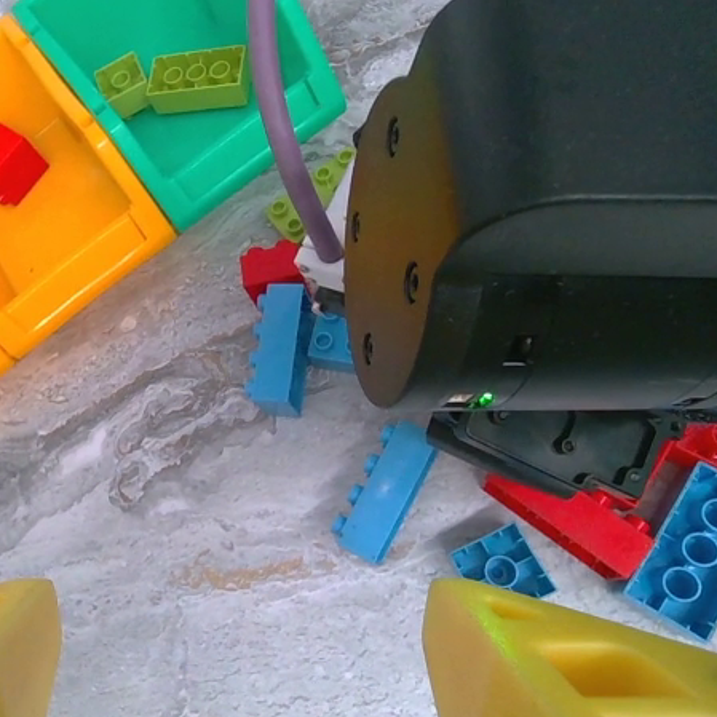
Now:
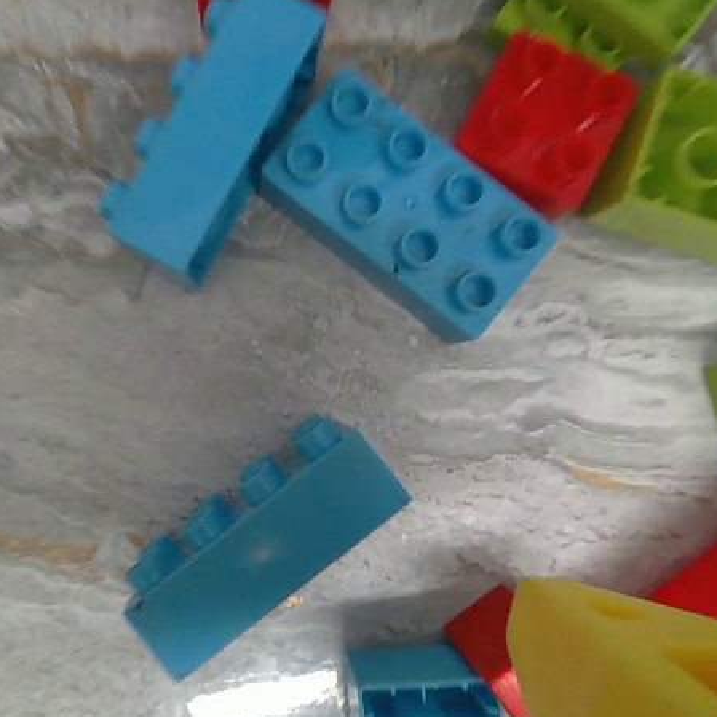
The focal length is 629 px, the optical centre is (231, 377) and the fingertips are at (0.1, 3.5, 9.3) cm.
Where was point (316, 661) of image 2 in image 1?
[438, 571]
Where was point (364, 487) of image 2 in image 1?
[416, 442]
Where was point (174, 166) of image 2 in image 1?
[267, 364]
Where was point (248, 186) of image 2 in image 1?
[304, 361]
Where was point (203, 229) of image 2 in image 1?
[289, 381]
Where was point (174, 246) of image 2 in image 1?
[280, 393]
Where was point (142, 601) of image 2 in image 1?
[341, 533]
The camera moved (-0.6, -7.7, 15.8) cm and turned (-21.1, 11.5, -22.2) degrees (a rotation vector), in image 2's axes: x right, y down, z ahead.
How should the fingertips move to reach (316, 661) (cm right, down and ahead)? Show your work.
In image 1: (438, 571)
Lens distortion: small
With the camera's turn undone = (438, 571) rotated by (21.1, -11.5, 22.2) degrees = (262, 370)
Parallax in y = 370 - 661 = -291 px
Pixels from centre = 370 - 377 = -7 px
Depth = (focal length * move down - pixels from centre * move ahead) / parallax = (629 * (-7.7) - (-7) * 15.8) / (-291) = (-4843.3 - (-110.6)) / (-291) = -4732.7 / (-291) = 16.3 cm
Right of the camera = (x - centre x) * depth / focal length = (316 - 231) * 16.3 / 629 = 2.2 cm
Down from the camera = (y - centre y) * depth / focal length = (661 - 377) * 16.3 / 629 = 7.4 cm
From the fingertips = (right, down, depth) - fingertips = (2.2, 7.4, 16.3) - (0.1, 3.5, 9.3) = (2.1, 3.9, 7.0) cm
If I closed now, would that point be between the fingertips? no
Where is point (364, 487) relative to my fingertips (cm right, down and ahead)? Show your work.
In image 1: (416, 442)
Lens distortion: small
With the camera's turn undone = (416, 442) rotated by (21.1, -11.5, 22.2) degrees = (295, 254)
Parallax in y = 254 - 487 = -233 px
Pixels from centre = 254 - 377 = -123 px
Depth = (focal length * move down - pixels from centre * move ahead) / parallax = (629 * (-7.7) - (-123) * 15.8) / (-233) = (-4843.3 - (-1943.4)) / (-233) = -2899.9 / (-233) = 12.4 cm
Right of the camera = (x - centre x) * depth / focal length = (364 - 231) * 12.4 / 629 = 2.6 cm
Down from the camera = (y - centre y) * depth / focal length = (487 - 377) * 12.4 / 629 = 2.2 cm
From the fingertips = (right, down, depth) - fingertips = (2.6, 2.2, 12.4) - (0.1, 3.5, 9.3) = (2.5, -1.3, 3.1) cm
If I closed now, would that point be between the fingertips? no
